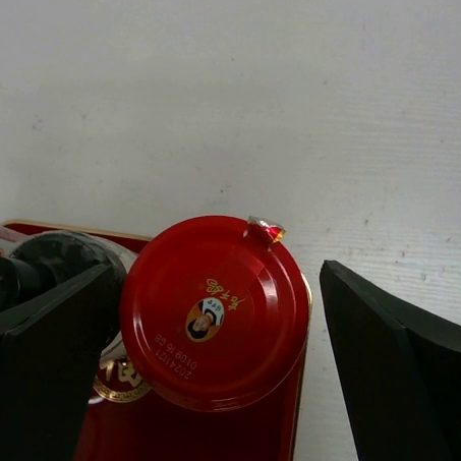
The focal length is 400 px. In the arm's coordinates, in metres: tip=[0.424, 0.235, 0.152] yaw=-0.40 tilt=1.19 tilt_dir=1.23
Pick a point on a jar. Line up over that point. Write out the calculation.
Jar: pixel (213, 313)
Where the gripper would land: (216, 272)
Gap right in the picture ≈ 0.002 m
Gap up in the picture ≈ -0.017 m
Picture right, in the arm's axes = (cos(yaw), sin(yaw)) = (cos(-0.40), sin(-0.40)) = (0.921, -0.389)
Picture up, in the arm's axes = (-sin(yaw), cos(yaw)) = (0.389, 0.921)
Move = gap right · picture right + gap up · picture up = 0.002 · (0.921, -0.389) + (-0.017) · (0.389, 0.921) = (-0.005, -0.016) m
Goal = tip + move = (0.424, 0.235) + (-0.005, -0.016) = (0.419, 0.219) m
Length of the move = √((-0.005)² + (-0.016)²) = 0.017 m
Already lined up (within 0.02 m)? 0.017 < 0.02, so yes
